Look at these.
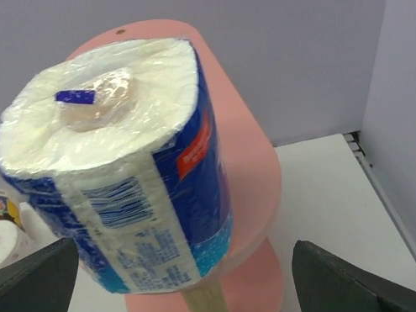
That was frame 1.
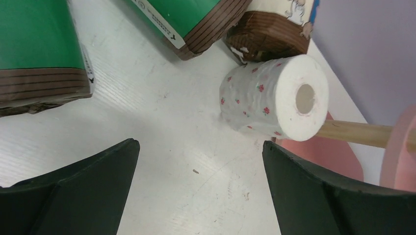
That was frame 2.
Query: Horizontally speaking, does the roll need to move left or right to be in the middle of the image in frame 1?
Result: right
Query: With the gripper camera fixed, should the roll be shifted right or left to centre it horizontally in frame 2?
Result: left
